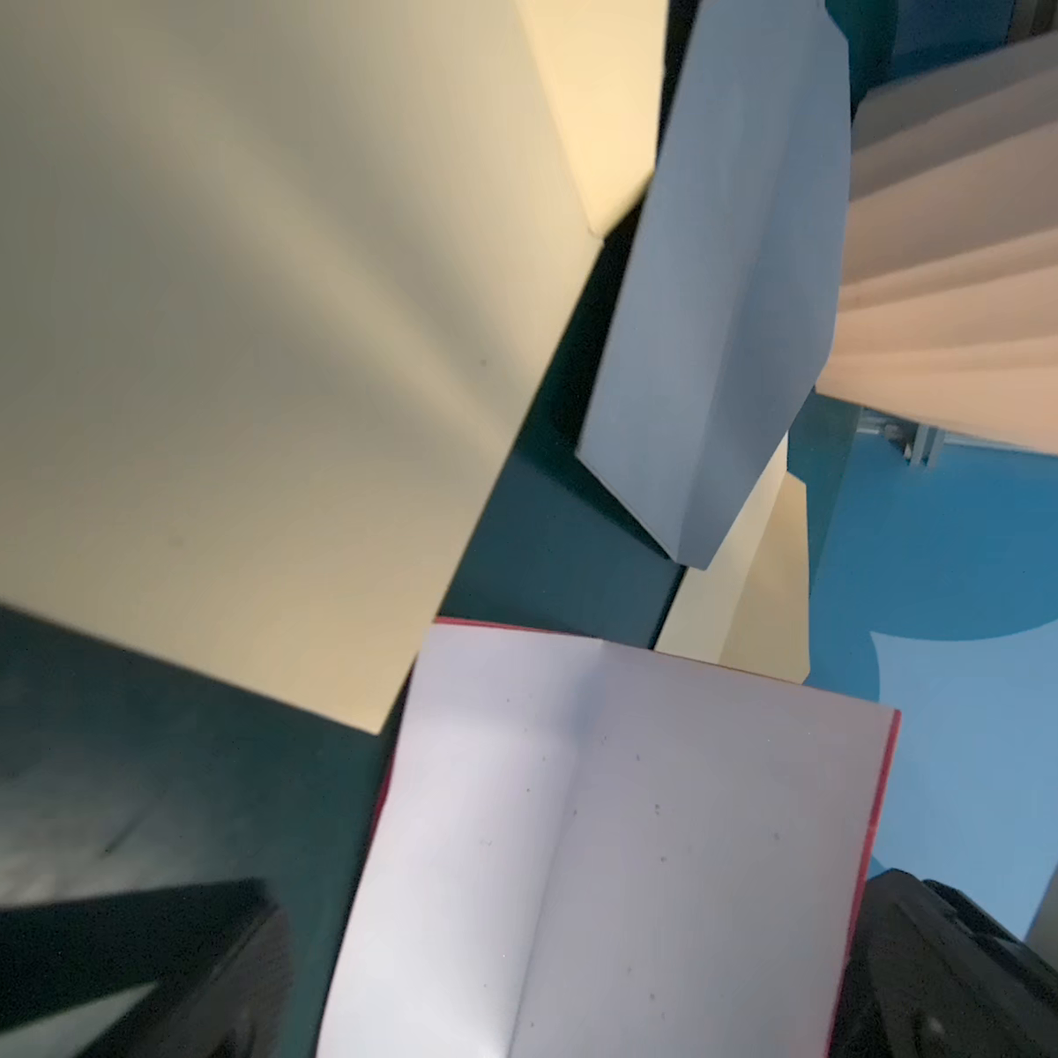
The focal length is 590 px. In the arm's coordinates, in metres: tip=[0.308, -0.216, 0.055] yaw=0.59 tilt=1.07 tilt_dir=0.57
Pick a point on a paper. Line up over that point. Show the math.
Paper: at (535, 835)
Spot straight below the gripper: (397, 803)
Gap right in the picture ≈ 0.038 m
Gap up in the picture ≈ -0.046 m
Picture right, in the arm's axes = (cos(yaw), sin(yaw)) = (cos(0.59), sin(0.59)) = (0.831, 0.556)
Picture up, in the arm's axes = (-sin(yaw), cos(yaw)) = (-0.556, 0.831)
Move = gap right × picture right + gap up × picture up = 0.038 × (0.831, 0.556) + (-0.046) × (-0.556, 0.831) = (0.057, -0.017) m
New position = tip + move = (0.308, -0.216) + (0.057, -0.017) = (0.365, -0.233) m
Distance to move = √(0.057² + (-0.017)²) = 0.059 m
Lined up to begin with (within 0.02 m)? 0.059 ≥ 0.02, so no
